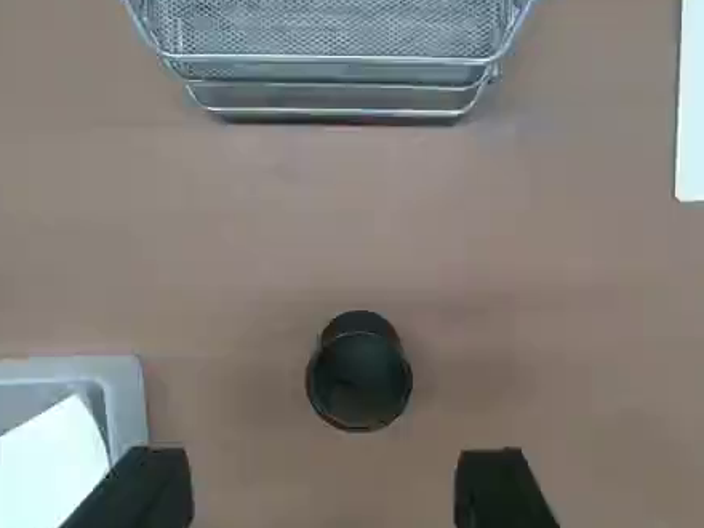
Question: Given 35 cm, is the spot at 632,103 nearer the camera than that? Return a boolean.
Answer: False

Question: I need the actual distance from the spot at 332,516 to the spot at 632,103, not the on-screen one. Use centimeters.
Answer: 50.7 cm

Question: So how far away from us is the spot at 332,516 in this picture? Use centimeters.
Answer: 64.0 cm

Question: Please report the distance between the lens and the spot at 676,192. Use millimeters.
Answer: 588 mm

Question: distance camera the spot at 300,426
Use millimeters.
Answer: 628 mm

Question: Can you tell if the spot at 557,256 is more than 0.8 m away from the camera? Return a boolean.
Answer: False

